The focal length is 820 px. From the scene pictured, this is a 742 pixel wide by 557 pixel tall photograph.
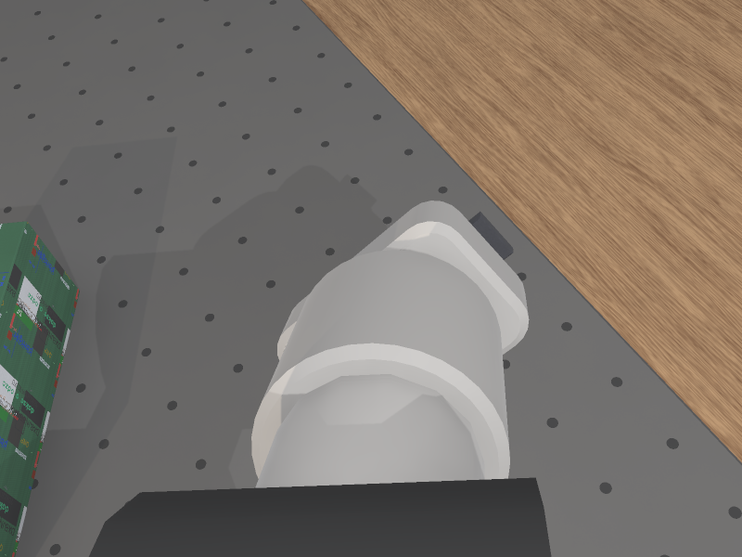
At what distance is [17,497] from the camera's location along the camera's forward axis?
1.366 ft

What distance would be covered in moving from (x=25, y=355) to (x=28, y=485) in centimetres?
6.8

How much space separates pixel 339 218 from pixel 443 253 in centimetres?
24.3

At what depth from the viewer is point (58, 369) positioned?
470 millimetres

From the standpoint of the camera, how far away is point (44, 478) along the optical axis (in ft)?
1.424

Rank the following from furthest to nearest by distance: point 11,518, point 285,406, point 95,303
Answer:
point 95,303 > point 11,518 > point 285,406

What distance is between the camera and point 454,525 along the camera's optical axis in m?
0.142

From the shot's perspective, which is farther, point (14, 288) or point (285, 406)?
point (14, 288)

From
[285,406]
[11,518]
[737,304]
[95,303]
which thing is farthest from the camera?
[737,304]

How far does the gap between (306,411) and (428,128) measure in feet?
4.146

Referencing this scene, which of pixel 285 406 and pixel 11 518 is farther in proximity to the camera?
pixel 11 518

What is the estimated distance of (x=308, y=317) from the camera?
0.248m

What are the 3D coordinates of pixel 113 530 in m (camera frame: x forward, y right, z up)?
(0.150, -0.047, -0.046)

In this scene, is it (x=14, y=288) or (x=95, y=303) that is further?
(x=95, y=303)

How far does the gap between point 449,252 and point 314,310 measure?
53 millimetres

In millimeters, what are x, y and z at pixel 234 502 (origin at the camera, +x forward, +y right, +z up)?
(158, -26, -43)

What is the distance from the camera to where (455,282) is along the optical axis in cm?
26.0

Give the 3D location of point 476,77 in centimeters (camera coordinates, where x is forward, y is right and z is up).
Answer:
(148.6, 19.1, 36.4)

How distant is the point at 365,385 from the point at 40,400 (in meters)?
0.302

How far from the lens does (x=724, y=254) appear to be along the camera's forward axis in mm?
1198

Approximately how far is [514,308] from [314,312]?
0.239 feet

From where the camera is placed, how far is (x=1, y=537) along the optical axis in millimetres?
400

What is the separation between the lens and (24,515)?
16.61 inches
